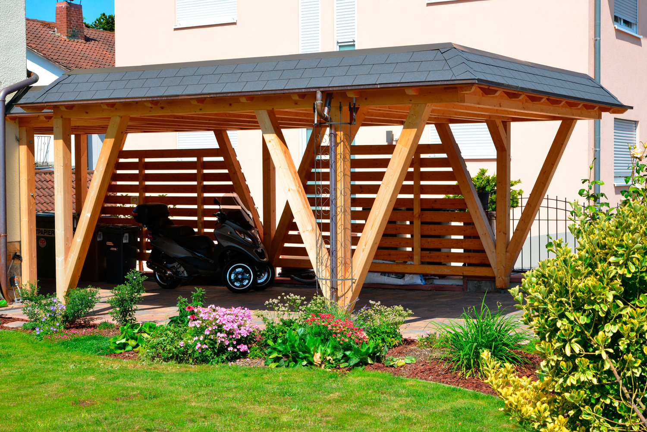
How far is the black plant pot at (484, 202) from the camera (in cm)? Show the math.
Endpoints: (487, 191), (486, 212)
Physical size ≈ 31.3 cm
Size in pixels = √((487 − 486)² + (212 − 191)²) = 21 px
Focal length ≈ 720 px
Distance = focal length × physical size / size in pixels = 720 × 31.3 / 21 = 1073.1 cm
